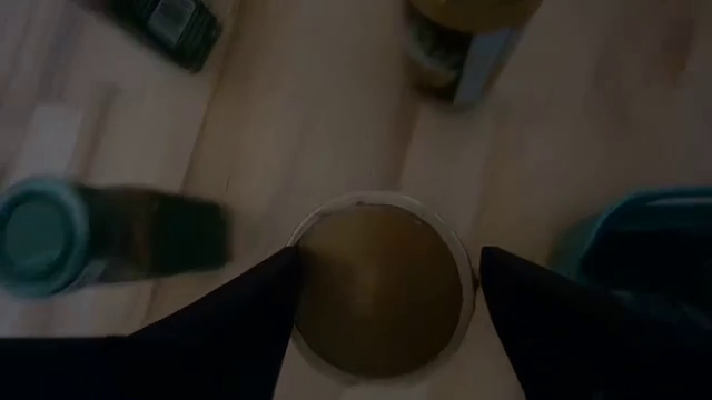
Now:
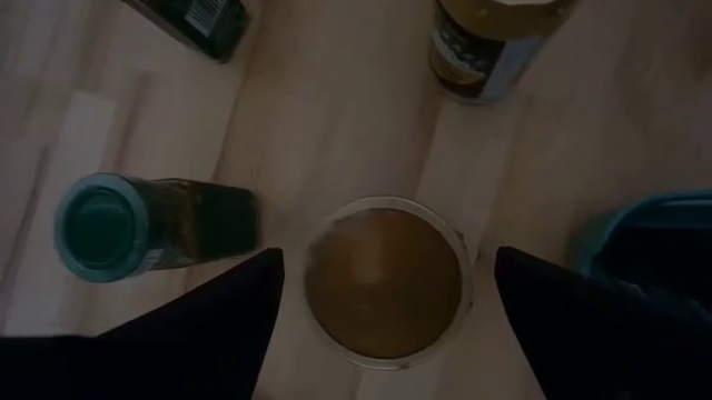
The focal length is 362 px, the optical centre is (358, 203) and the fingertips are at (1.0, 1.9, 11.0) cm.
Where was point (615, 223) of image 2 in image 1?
[599, 222]
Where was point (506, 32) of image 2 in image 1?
[473, 22]
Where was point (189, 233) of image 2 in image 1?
[140, 243]
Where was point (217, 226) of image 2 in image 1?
[176, 236]
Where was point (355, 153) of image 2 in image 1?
[329, 160]
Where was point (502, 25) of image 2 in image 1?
[468, 12]
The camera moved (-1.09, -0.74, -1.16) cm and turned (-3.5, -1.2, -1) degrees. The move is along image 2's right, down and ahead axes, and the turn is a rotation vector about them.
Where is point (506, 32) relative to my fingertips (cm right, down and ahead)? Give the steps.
Match in image 1: (473, 22)
Lens distortion: small
Corrected for the turn = (473, 22) rotated by (3.5, 1.2, 1) degrees = (489, -6)
Shift in y = -6 - 32 = -38 px
Pixels from centre = -6 - 203 = -209 px
Depth = (focal length * move down - pixels from centre * move ahead) / shift = (362 * (-0.74) - (-209) * (-1.16)) / (-38) = (-267.88 - 242.44) / (-38) = -510.32 / (-38) = 13.4 cm
Right of the camera = (x - centre x) * depth / focal length = (506 - 358) * 13.4 / 362 = 5.5 cm
Down from the camera = (y - centre y) * depth / focal length = (32 - 203) * 13.4 / 362 = -6.3 cm
From the fingertips = (right, down, depth) - fingertips = (5.5, -6.3, 13.4) - (1.0, 1.9, 11.0) = (4.5, -8.2, 2.4) cm
Between the fingers? no
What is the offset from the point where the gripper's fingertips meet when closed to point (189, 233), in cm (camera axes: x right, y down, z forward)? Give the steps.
Match in image 1: (140, 243)
Lens distortion: small
Corrected for the turn = (140, 243) rotated by (3.5, 1.2, 1) degrees = (151, 217)
Shift in x = 151 - 189 = -38 px
Pixels from centre = 151 - 358 = -207 px
Depth = (focal length * move right - pixels from centre * move ahead) / shift = (362 * (-1.09) - (-207) * (-1.16)) / (-38) = (-394.58 - 240.12) / (-38) = -634.7 / (-38) = 16.7 cm
Right of the camera = (x - centre x) * depth / focal length = (189 - 358) * 16.7 / 362 = -7.8 cm
Down from the camera = (y - centre y) * depth / focal length = (233 - 203) * 16.7 / 362 = 1.4 cm
From the fingertips = (right, down, depth) - fingertips = (-7.8, 1.4, 16.7) - (1.0, 1.9, 11.0) = (-8.8, -0.5, 5.7) cm
Between the fingers? no
